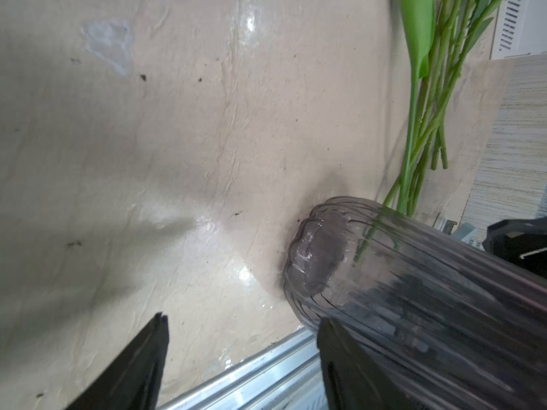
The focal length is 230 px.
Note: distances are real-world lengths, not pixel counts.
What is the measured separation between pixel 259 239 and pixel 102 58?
4.52 inches

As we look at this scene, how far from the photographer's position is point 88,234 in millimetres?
82

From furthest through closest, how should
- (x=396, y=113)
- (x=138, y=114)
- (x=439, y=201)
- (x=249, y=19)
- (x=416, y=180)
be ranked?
1. (x=439, y=201)
2. (x=416, y=180)
3. (x=396, y=113)
4. (x=249, y=19)
5. (x=138, y=114)

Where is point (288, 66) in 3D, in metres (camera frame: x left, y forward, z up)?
(-0.007, 0.128, 0.073)

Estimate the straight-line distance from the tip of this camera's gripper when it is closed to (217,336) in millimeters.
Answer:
65

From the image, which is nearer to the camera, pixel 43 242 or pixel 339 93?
pixel 43 242

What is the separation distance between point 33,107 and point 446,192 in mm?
531

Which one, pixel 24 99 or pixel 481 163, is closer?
pixel 24 99

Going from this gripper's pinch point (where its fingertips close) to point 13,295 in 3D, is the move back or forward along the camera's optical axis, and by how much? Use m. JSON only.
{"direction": "back", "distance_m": 0.025}

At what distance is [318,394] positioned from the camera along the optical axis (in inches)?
11.08

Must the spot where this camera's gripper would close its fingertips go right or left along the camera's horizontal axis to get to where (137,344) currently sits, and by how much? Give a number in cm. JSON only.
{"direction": "left", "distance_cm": 3.3}

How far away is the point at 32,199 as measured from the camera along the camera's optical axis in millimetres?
68

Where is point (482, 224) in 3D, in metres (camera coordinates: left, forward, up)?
(-0.499, 0.624, -0.044)

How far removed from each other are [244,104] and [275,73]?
0.084 feet

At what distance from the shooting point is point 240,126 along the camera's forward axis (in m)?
0.12

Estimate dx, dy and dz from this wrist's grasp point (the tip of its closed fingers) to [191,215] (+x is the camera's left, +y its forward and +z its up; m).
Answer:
(0.029, 0.015, 0.043)

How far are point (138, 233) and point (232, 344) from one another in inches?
4.16

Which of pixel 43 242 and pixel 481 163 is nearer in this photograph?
pixel 43 242

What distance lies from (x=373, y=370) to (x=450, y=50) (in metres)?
0.30

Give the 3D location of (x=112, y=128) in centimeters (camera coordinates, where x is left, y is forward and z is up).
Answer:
(6.1, 7.9, 2.7)

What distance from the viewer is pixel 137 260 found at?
3.87 inches

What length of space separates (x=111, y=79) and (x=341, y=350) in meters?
0.12

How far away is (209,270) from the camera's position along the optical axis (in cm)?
12.8

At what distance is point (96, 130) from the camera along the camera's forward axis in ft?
0.25

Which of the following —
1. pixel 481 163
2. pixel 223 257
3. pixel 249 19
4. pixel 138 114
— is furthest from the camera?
pixel 481 163

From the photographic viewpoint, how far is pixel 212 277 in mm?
131

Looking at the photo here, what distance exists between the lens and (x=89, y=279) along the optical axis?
8.7 cm
